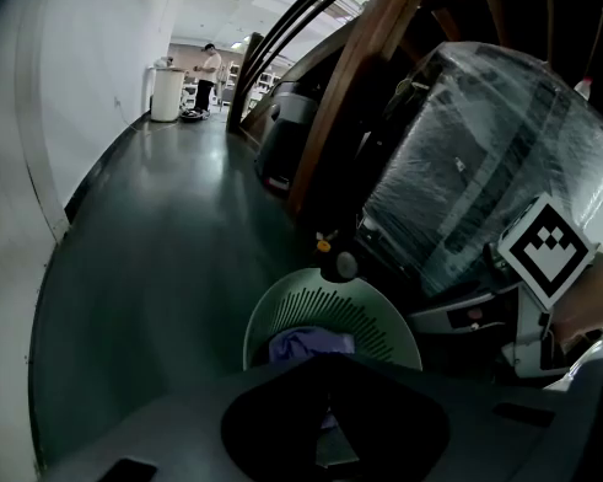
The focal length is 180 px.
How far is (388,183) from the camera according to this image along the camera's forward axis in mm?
585

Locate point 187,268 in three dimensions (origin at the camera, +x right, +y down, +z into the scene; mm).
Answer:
(-416, 91, 629)

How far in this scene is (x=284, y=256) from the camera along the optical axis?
81.8 cm

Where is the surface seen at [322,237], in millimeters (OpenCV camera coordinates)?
(97, -15, 866)

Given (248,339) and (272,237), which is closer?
(248,339)

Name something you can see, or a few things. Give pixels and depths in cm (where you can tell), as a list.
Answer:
- basket (302, 295): 43.1 cm
- person (208, 69)
- purple garment (311, 348): 43.1 cm

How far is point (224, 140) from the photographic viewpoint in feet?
6.27

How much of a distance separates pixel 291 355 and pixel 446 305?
1.424 feet

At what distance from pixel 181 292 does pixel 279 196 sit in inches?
34.09

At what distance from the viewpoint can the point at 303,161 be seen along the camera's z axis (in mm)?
962

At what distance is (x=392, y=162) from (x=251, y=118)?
78.81 inches

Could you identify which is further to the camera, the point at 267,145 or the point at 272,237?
the point at 267,145

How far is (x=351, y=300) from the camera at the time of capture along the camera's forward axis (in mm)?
432

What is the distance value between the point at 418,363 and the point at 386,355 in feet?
0.29

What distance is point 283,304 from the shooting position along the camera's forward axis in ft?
1.33

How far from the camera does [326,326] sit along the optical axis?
0.49m

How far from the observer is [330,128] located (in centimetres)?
77.9

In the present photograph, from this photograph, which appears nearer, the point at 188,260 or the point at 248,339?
the point at 248,339
